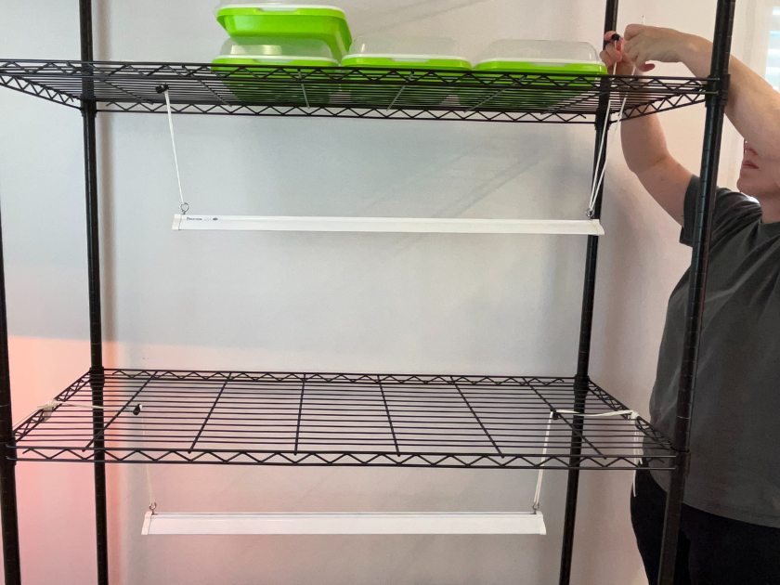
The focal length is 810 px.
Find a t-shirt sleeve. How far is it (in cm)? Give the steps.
Position in the image: (721, 214)
Edge pixels: (683, 217), (760, 208)
Span in the image = sqrt((760 - 683)^2 + (217 - 208)^2) = 78 px
Real span ≈ 13.0 cm
Depth = focal length * real span / span in the image = 810 * 13.0 / 78 = 135.0 cm
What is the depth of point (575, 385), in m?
1.554
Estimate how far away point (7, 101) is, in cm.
149.2
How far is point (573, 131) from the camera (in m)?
1.564
